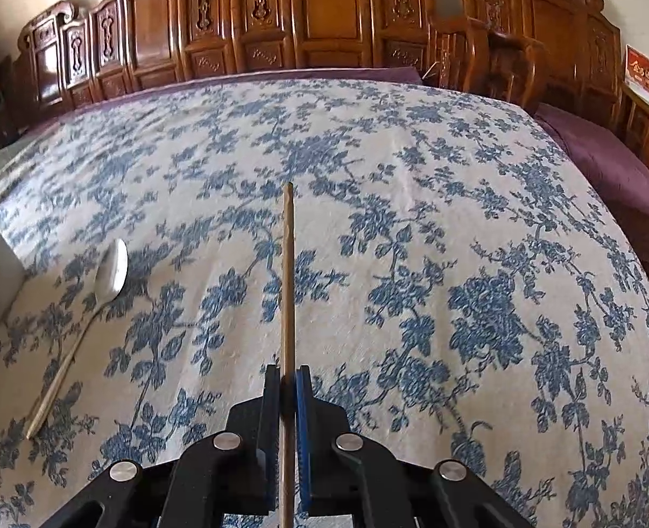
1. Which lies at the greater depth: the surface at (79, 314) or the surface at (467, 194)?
The surface at (467, 194).
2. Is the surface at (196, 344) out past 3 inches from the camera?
Yes.
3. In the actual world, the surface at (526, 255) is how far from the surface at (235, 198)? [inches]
8.8 inches.
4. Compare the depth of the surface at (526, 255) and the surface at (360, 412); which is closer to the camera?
The surface at (360, 412).
